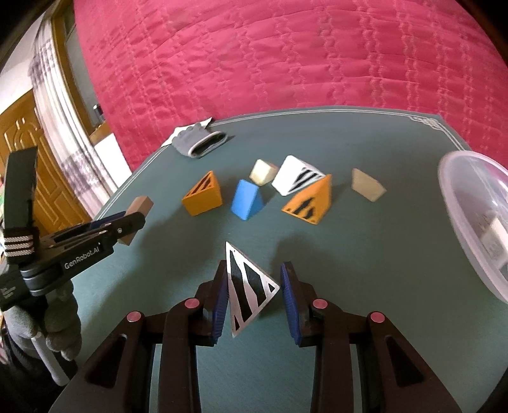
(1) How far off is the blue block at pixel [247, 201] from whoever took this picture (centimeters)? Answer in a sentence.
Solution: Relative to the camera, the blue block at pixel [247, 201] sits at a depth of 19.9 centimeters.
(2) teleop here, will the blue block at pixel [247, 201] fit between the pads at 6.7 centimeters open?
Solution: Yes
